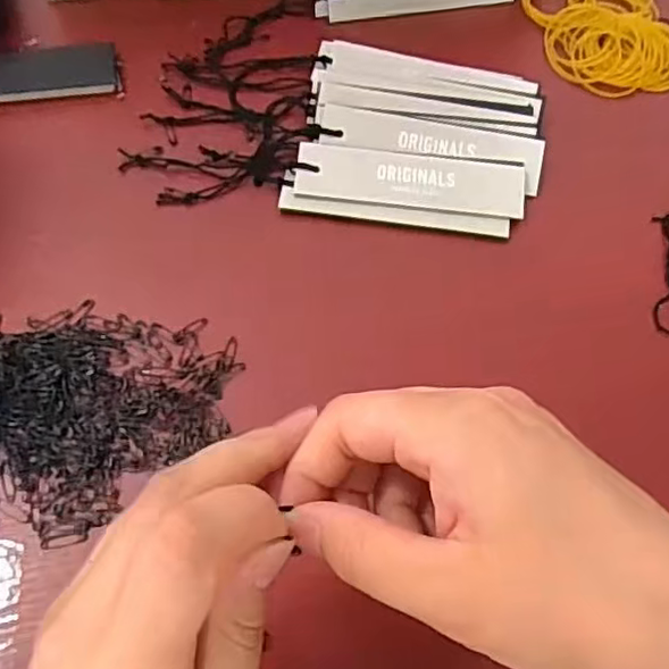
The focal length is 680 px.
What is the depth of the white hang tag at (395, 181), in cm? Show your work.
Endpoints: (298, 169), (525, 195)
True size ≈ 12.7 cm
Apparent size = √((525 − 298)² + (195 − 169)²) = 228 px
Depth = focal length × true size / apparent size = 680 × 12.7 / 228 = 37.9 cm
